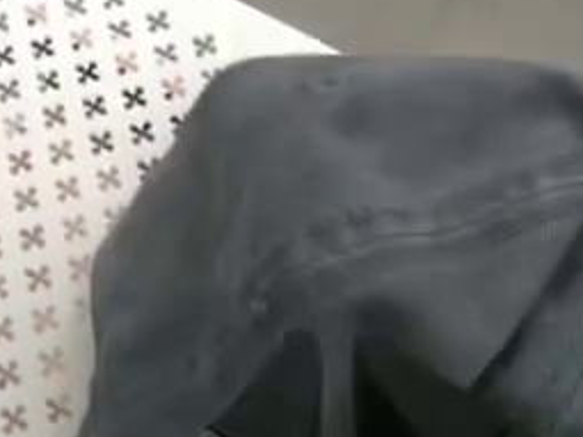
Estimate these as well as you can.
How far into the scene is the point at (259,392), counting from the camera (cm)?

Looks like 8.3 cm.

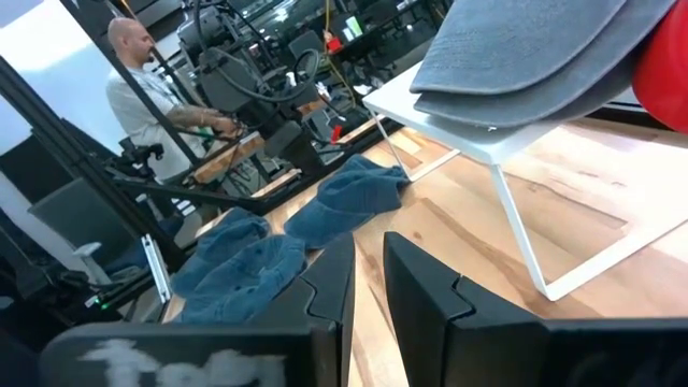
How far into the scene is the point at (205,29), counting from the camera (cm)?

Looks like 46.3 cm.

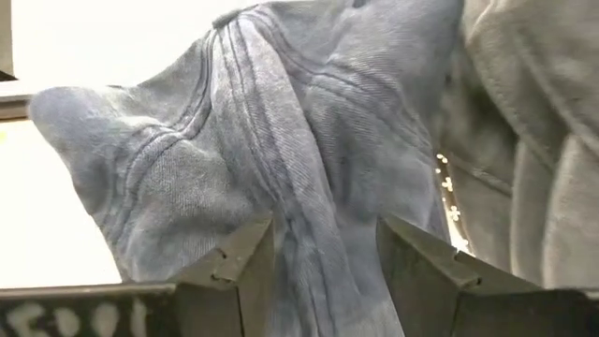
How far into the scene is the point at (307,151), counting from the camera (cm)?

Looks like 11.2 cm.

